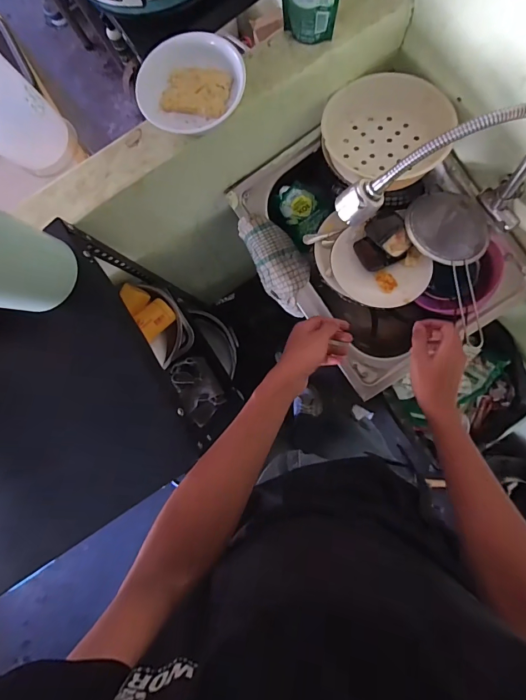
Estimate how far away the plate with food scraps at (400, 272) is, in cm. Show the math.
Opposite edges: (331, 250), (424, 291)
Real size ≈ 18.5 cm
Size in the image = √((424 - 331)² + (291 - 250)²) = 102 px
Focal length ≈ 380 px
Depth = focal length × real size / size in the image = 380 × 18.5 / 102 = 68.9 cm
